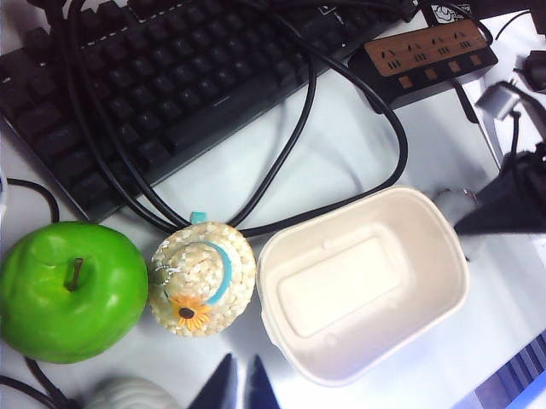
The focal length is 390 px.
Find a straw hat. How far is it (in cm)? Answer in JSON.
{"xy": [202, 277], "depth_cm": 23.2}
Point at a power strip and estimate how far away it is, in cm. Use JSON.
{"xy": [427, 50], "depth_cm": 44.3}
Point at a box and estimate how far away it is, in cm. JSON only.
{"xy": [341, 285], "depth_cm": 33.6}
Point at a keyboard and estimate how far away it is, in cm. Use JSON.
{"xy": [170, 77], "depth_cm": 30.3}
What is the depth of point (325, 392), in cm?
30.5
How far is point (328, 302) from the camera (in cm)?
32.6
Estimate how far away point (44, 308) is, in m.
0.197
